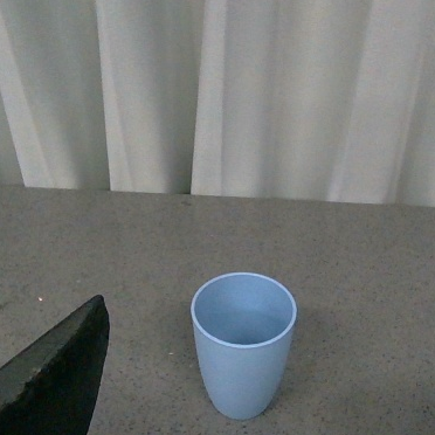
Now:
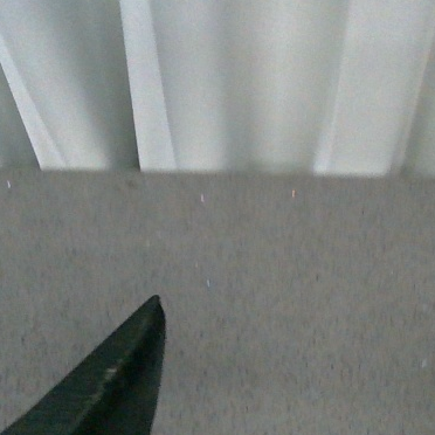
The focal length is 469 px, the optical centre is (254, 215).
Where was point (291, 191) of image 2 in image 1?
[311, 210]
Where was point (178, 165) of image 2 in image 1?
[223, 190]
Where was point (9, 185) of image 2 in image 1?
[88, 200]
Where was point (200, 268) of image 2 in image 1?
[246, 256]
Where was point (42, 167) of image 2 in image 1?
[113, 189]
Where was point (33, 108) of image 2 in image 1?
[119, 139]
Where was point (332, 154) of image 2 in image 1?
[342, 186]
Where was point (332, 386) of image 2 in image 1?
[353, 327]
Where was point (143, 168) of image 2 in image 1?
[193, 193]
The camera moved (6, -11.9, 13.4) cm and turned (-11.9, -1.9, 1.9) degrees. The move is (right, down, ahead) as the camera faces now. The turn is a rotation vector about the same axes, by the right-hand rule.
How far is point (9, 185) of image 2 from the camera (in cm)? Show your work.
Same point in image 1: (88, 200)
Lens distortion: small
Without the rotation = (88, 200) rotated by (11.9, 1.9, -1.9) degrees = (99, 107)
Parallax in x = 99 - 9 = 90 px
Pixels from centre = 99 - 254 = -155 px
Depth = (focal length * move right - pixels from centre * move ahead) / parallax = (469 * 6 - (-155) * 13.4) / 90 = (2814 - (-2077)) / 90 = 4891 / 90 = 54.3 cm
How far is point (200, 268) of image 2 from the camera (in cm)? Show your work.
Same point in image 1: (246, 256)
Lens distortion: small
Without the rotation = (246, 256) rotated by (11.9, 1.9, -1.9) degrees = (261, 158)
Parallax in y = 158 - 268 = -110 px
Pixels from centre = 158 - 215 = -57 px
Depth = (focal length * move down - pixels from centre * move ahead) / parallax = (469 * (-11.9) - (-57) * 13.4) / (-110) = (-5581.1 - (-763.8)) / (-110) = -4817.3 / (-110) = 43.8 cm
